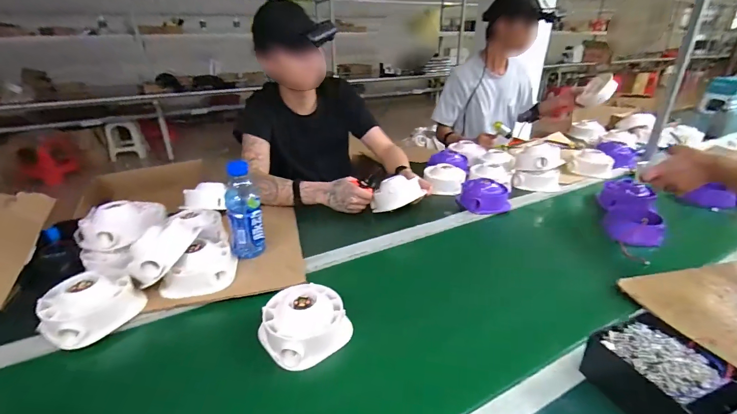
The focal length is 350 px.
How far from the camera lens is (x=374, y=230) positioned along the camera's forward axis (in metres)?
1.06

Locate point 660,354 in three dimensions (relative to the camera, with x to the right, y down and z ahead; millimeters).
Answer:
(377, 191, 449)

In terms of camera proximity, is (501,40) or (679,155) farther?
(501,40)

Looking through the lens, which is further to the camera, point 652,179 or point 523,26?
point 523,26

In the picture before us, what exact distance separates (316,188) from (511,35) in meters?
1.20

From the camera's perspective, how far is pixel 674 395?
0.41 m

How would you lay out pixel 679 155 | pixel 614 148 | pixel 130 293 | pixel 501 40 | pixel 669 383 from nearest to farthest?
pixel 669 383
pixel 130 293
pixel 679 155
pixel 614 148
pixel 501 40

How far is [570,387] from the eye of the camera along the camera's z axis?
0.47 metres

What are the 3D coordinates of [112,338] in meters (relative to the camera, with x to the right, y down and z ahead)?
(-0.438, 0.225, 0.596)

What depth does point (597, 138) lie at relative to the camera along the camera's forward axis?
1522 millimetres

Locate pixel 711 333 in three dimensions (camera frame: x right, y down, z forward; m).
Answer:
(0.576, 0.212, 0.584)

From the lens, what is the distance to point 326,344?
0.55 m

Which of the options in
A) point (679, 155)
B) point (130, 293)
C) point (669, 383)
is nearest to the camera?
point (669, 383)

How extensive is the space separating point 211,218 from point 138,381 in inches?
13.51

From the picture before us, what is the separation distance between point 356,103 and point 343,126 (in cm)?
10.6

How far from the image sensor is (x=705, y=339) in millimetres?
571

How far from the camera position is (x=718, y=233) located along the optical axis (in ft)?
3.29

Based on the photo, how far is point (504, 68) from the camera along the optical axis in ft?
5.22

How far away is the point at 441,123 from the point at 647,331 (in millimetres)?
1271

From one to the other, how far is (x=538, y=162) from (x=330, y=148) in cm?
72.7

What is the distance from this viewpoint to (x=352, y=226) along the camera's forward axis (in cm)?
103.5

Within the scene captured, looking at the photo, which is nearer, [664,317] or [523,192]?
[664,317]

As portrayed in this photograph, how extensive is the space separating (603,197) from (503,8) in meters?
0.91
